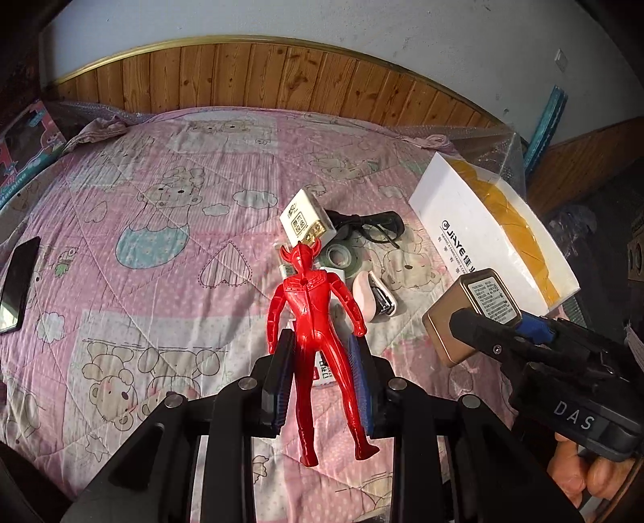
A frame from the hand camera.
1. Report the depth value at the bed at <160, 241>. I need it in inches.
10.6in
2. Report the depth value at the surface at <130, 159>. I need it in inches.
13.8in
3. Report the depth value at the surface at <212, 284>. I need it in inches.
10.1in
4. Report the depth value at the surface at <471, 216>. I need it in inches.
11.7in
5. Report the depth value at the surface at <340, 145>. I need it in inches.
20.7in
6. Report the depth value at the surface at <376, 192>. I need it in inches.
17.1in
